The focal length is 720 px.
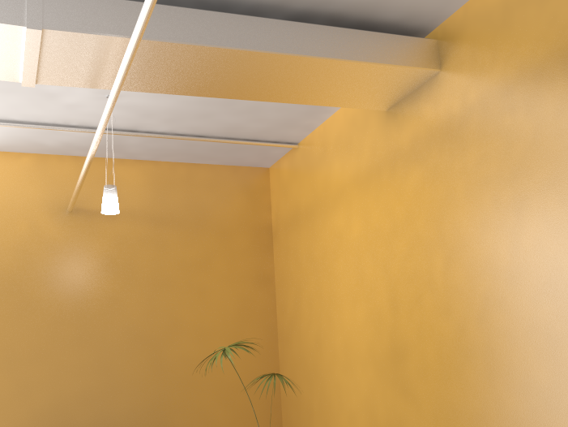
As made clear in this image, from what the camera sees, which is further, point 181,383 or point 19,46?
point 181,383

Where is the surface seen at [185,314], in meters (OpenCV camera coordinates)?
(-1.27, 1.31, 9.39)

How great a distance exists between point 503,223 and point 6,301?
19.7 ft

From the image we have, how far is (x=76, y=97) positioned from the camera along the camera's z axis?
751cm

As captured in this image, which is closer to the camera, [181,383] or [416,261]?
[416,261]

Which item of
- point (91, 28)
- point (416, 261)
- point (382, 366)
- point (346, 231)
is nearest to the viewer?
point (91, 28)

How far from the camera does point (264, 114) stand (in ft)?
26.9

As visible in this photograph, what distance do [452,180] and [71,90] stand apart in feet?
12.8

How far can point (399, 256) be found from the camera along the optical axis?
6798 mm

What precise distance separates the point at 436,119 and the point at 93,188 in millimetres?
4884

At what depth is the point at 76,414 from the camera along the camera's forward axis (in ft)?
28.4

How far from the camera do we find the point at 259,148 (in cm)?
940

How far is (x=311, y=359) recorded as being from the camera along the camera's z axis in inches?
342

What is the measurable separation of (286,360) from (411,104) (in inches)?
166

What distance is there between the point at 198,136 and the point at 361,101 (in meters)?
2.68

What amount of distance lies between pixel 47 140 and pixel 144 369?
3029 mm

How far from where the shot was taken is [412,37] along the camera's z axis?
20.3ft

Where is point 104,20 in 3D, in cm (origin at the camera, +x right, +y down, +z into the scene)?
(-127, -137, 523)

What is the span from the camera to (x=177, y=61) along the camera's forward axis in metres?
5.70

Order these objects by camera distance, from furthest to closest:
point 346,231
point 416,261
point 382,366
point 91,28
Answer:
point 346,231 > point 382,366 > point 416,261 > point 91,28

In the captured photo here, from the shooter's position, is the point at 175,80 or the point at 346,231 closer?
the point at 175,80

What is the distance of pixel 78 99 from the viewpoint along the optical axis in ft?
24.8

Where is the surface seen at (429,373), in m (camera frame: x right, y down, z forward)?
(1.28, 1.40, 6.25)
